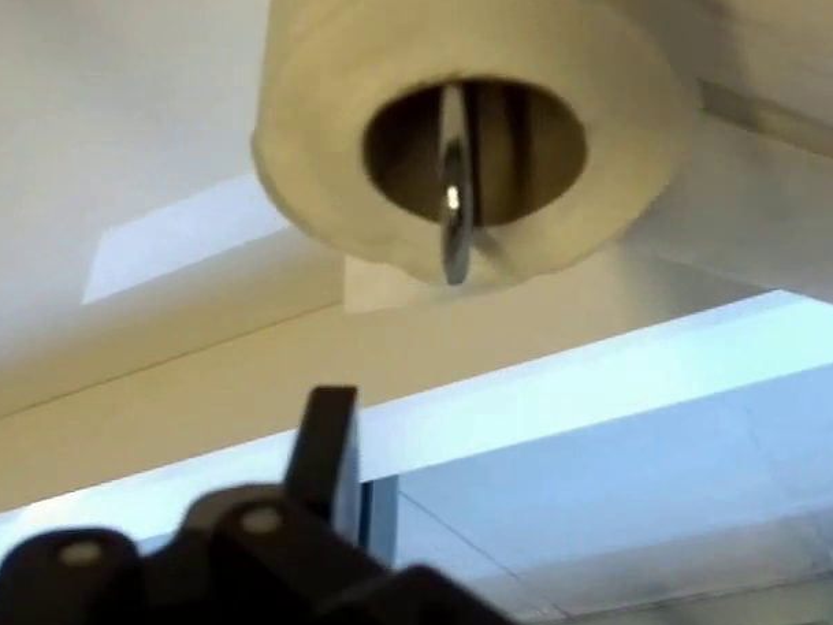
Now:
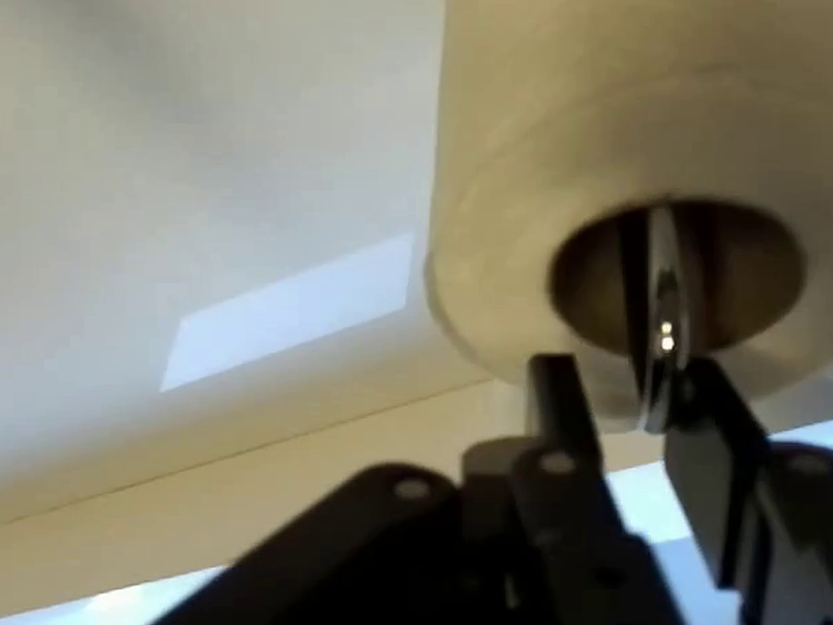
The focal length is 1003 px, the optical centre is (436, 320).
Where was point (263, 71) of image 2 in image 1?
out of view
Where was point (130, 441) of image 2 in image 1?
[42, 357]
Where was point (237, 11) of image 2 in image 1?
out of view
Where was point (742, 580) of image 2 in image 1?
on the gripper
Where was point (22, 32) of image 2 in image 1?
out of view
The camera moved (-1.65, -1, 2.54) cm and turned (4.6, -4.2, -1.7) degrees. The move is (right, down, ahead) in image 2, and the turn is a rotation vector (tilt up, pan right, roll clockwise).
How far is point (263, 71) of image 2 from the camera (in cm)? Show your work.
Same point in image 1: out of view, so can't triangulate
Estimated depth ≈ 54.5 cm
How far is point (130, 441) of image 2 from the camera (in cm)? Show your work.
Same point in image 1: (42, 357)
Lens distortion: small
Without the rotation = (42, 357) rotated by (-4.6, 4.2, 1.7) degrees = (121, 426)
Disparity in y = 426 - 441 = -15 px
Pixels from centre = 426 - 320 = 106 px
Depth = (focal length * move down - pixels from centre * move ahead) / disparity = (1003 * (-1) - 106 * 2.54) / (-15) = (-1003 - 269.24) / (-15) = -1272.24 / (-15) = 84.8 cm
